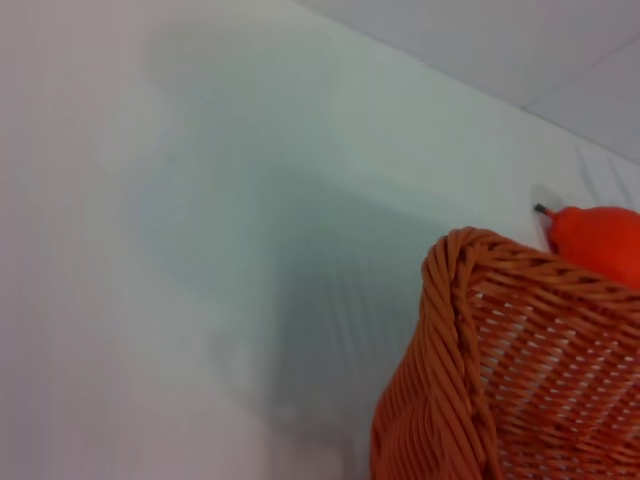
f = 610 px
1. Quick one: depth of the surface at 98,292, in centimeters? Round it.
25
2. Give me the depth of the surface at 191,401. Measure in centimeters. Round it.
25
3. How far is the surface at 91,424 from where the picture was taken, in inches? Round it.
9
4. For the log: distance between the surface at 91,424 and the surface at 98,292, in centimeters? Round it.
5
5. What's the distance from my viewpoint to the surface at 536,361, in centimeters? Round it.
30
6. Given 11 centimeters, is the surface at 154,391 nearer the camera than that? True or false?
false
